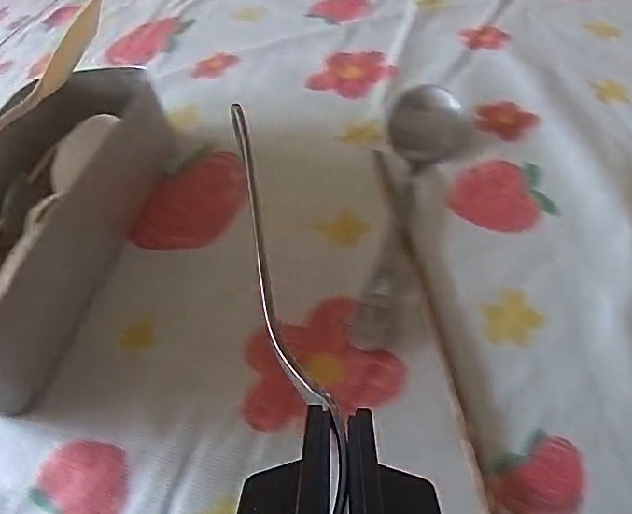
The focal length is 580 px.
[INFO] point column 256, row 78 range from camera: 38 cm
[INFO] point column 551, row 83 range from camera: 32 cm
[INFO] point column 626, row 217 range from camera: 25 cm
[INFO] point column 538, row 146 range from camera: 29 cm
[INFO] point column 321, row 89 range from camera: 36 cm
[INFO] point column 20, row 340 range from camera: 23 cm
